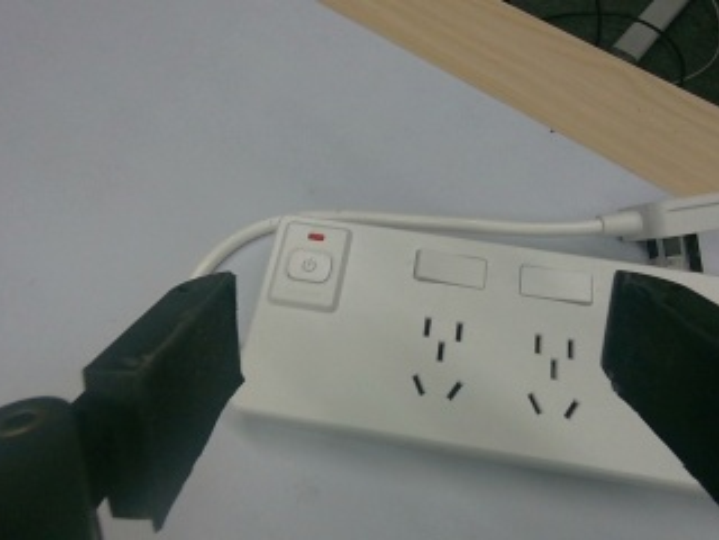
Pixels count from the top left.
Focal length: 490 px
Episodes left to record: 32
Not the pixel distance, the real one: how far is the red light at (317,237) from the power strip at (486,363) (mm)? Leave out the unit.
86

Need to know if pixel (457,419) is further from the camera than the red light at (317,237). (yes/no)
no

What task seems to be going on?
Handling a power strip

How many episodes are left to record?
There are 32 episodes left to record.

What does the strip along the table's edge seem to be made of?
Light wood or wood laminate

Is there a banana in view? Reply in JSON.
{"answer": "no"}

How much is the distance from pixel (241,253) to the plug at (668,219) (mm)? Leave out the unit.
190

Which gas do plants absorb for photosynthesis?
Carbon dioxide

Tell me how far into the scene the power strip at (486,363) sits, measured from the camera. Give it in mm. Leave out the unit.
186

